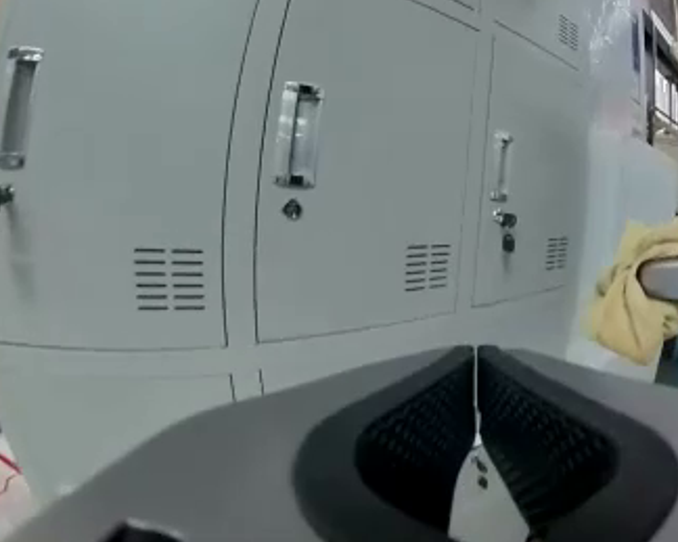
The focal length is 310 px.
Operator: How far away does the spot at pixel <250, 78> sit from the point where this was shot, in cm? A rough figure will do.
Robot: 30
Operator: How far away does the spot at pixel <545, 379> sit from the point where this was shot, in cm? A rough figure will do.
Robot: 8
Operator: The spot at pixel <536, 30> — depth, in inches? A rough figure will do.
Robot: 14
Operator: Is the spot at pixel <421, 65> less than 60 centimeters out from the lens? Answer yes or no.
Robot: Yes.
